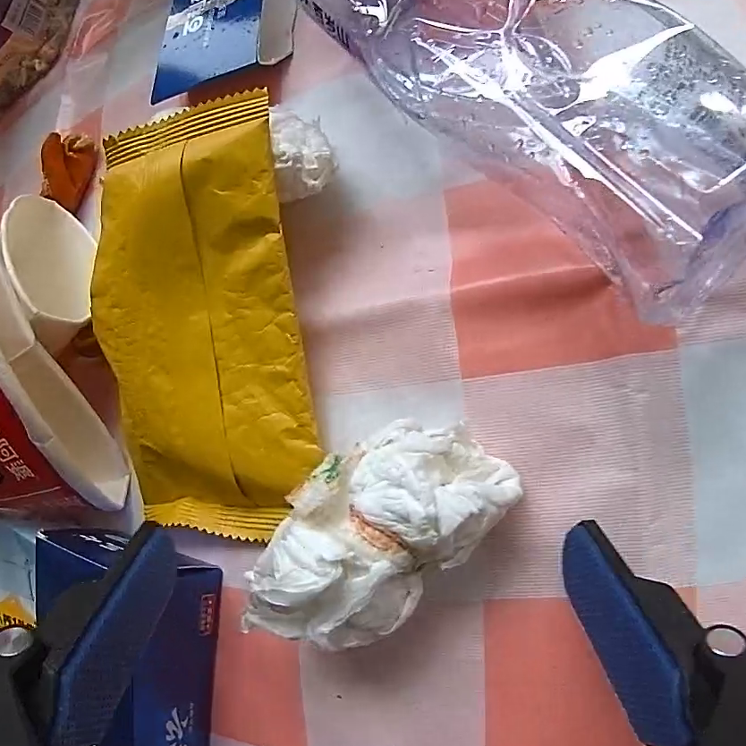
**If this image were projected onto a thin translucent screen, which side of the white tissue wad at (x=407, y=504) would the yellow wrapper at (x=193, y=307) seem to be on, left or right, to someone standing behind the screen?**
Right.

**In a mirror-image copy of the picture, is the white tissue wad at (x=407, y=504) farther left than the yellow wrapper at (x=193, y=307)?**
Yes.

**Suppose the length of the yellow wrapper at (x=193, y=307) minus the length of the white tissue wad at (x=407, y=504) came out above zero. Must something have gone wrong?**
No.

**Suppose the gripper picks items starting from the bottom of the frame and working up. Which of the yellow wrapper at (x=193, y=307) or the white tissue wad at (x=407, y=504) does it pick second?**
The yellow wrapper.

